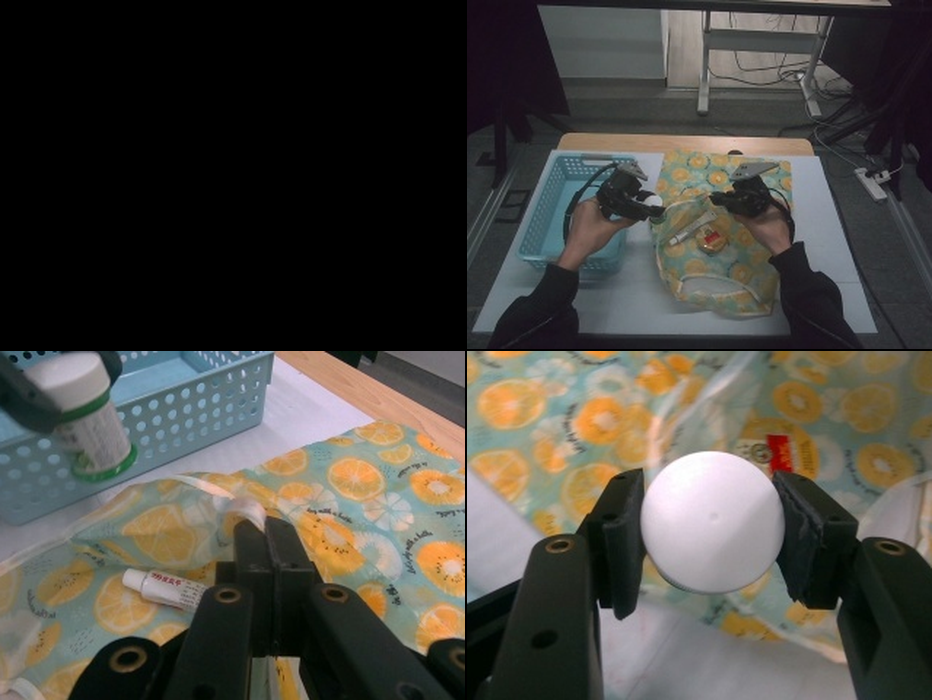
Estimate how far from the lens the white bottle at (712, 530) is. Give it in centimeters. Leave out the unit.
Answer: 7.8
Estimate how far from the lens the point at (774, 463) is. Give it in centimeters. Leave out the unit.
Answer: 24.4
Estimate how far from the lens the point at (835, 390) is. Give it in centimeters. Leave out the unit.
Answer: 30.7
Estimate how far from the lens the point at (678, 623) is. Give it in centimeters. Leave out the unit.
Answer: 21.6
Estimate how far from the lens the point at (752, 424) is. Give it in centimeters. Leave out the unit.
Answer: 25.4
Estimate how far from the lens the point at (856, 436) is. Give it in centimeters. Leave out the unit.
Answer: 29.3
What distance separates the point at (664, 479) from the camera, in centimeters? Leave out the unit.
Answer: 8.4
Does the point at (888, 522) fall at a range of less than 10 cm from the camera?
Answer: no
